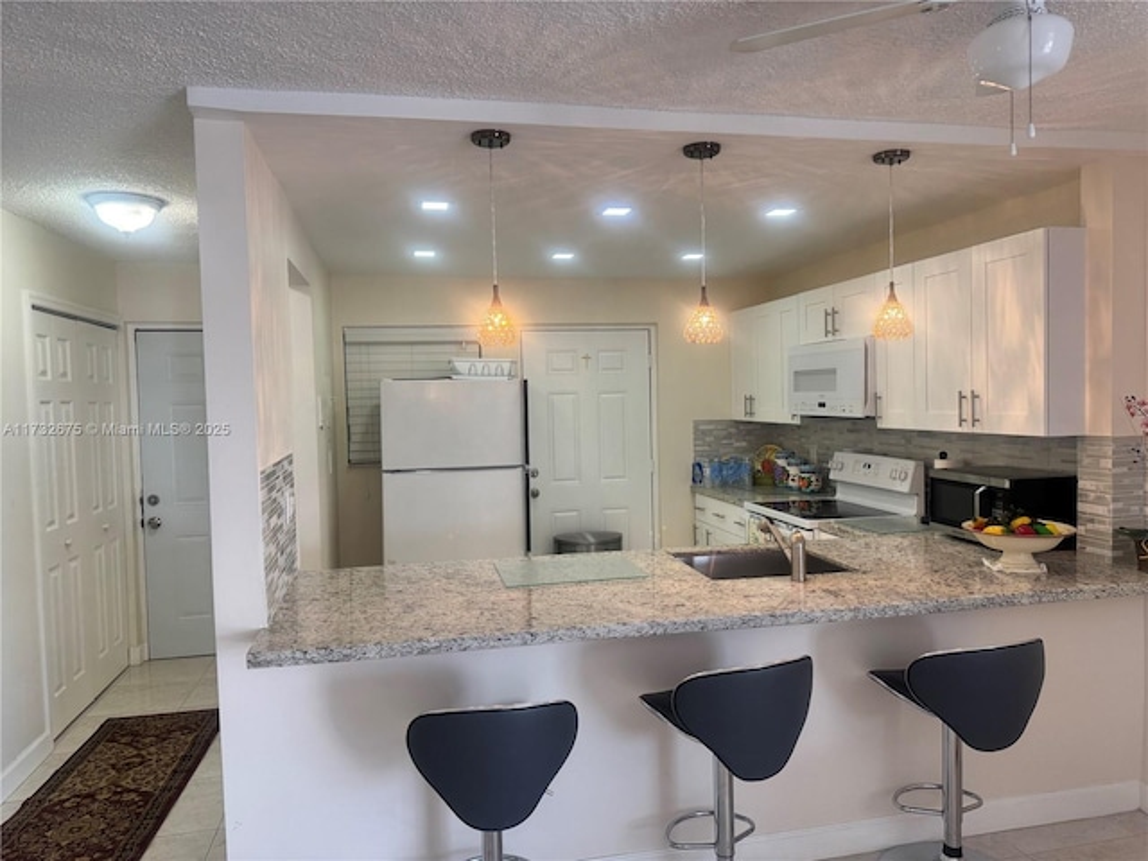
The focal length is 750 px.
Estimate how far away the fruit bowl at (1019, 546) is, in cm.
244.9
